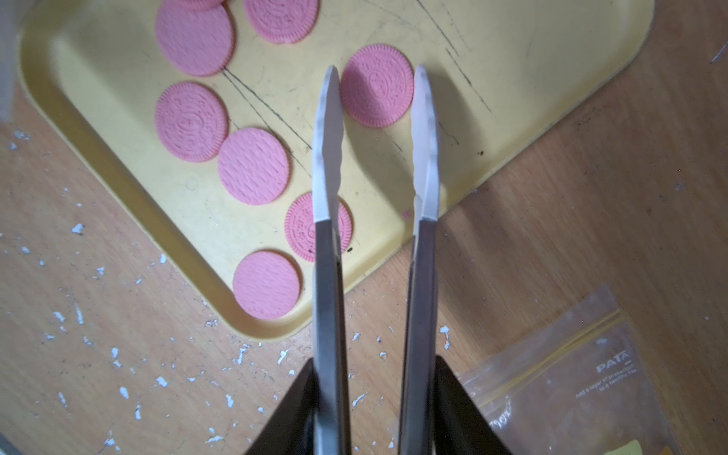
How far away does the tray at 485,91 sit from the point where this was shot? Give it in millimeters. 154 millimeters.
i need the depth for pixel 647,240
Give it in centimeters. 16.9 centimeters.
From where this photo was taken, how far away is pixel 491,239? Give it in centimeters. 16.8 centimeters.
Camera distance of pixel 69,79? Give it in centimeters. 15.1 centimeters.
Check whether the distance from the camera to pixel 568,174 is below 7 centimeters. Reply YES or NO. NO.
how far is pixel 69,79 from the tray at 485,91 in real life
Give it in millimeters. 249 millimeters.
